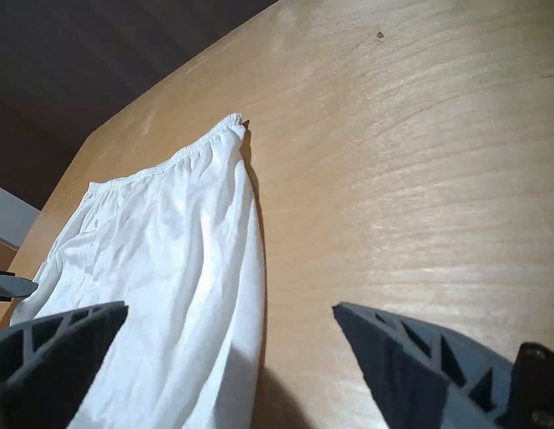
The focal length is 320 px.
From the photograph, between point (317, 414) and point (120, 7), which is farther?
point (120, 7)

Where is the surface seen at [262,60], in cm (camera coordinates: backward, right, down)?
(-30.7, -1.2, -15.2)

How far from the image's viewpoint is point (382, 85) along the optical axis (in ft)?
0.603

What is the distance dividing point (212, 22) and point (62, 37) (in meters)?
0.730

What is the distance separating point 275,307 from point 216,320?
0.030 meters

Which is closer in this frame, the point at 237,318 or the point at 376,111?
the point at 237,318

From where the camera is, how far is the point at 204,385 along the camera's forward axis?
0.141 m

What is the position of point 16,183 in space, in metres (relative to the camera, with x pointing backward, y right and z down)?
(-1.786, -1.706, -0.213)

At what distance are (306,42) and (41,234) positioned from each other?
57.8cm

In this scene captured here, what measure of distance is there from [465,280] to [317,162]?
3.90 inches

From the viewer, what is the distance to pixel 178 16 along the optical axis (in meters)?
1.000

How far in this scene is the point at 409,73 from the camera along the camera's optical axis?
0.176 meters

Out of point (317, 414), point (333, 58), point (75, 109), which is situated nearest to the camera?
point (317, 414)

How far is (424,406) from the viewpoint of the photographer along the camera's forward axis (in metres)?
0.069

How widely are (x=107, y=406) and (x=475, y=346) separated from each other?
19.7 cm

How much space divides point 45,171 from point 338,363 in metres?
2.444

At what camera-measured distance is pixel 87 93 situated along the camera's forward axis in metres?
1.452

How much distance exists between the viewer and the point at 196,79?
407 mm

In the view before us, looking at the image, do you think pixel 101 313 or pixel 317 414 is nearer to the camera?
pixel 101 313

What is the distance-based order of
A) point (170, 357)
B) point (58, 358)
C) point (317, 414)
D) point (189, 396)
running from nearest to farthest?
point (58, 358) → point (317, 414) → point (189, 396) → point (170, 357)

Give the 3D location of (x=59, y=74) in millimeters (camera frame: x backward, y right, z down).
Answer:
(-1369, -1064, -709)

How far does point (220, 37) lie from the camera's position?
1043 millimetres

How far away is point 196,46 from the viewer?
109.4cm
